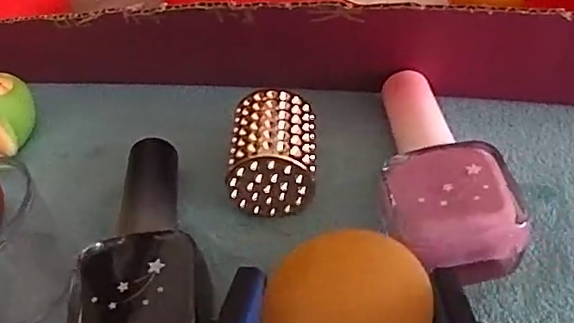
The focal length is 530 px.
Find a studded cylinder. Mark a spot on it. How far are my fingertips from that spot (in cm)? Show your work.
Where the fingertips would meet: at (348, 294), depth ≈ 12.9 cm
Studded cylinder: at (273, 167), depth ≈ 14.1 cm
Forward = object depth - fingertip depth = 14.1 - 12.9 = 1.2 cm
Right of the fingertips ≈ -2.0 cm
Down from the fingertips ≈ -3.2 cm
Total distance = √(forward² + right² + down²) = √(1.2² + (-2.0)² + (-3.2)²) = 4.0 cm
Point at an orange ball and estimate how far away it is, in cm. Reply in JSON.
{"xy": [349, 299], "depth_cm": 10.7}
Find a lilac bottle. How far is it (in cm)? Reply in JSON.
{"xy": [450, 198], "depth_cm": 13.0}
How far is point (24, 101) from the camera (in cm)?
17.8
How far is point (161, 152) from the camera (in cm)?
15.6
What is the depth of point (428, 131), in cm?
15.4
